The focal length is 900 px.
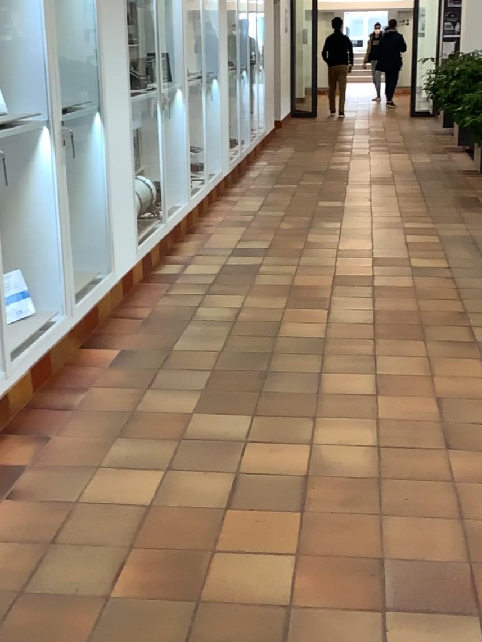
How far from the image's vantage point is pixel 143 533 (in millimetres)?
2859

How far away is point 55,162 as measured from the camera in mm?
4448

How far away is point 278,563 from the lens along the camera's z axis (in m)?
2.69

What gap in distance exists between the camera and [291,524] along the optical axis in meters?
2.89

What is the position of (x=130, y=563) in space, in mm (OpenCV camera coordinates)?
(-322, 710, 2703)

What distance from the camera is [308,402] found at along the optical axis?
3826mm

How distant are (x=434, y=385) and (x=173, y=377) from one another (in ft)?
3.87

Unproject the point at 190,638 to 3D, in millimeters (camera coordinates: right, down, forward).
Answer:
(-129, 814, 2365)

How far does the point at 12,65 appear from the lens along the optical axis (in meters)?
4.06

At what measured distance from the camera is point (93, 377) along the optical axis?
13.6 ft

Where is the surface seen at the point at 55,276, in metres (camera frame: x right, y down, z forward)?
(-0.93, -0.23, 4.52)

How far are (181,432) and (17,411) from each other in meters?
0.71

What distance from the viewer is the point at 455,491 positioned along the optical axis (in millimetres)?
3048

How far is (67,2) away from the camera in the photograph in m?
4.57
